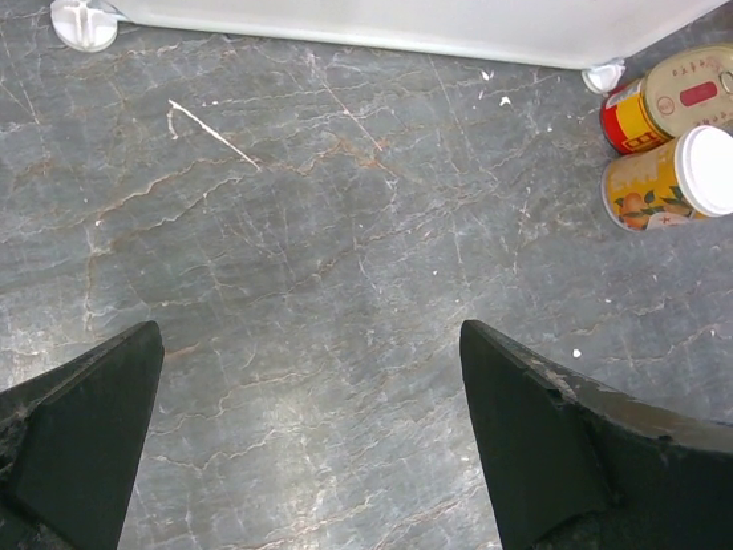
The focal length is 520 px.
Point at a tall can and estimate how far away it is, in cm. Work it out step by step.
Position in the image: (675, 183)
Opposite edges: (663, 145), (678, 223)
Size in pixels = sqrt((678 - 663)^2 + (223 - 145)^2) = 79 px
Real size: about 6.1 cm
Depth = focal length * real size / size in pixels = 520 * 6.1 / 79 = 40.2 cm
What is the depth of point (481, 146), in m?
0.39
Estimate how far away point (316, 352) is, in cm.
32.5
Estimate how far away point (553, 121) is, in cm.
41.9
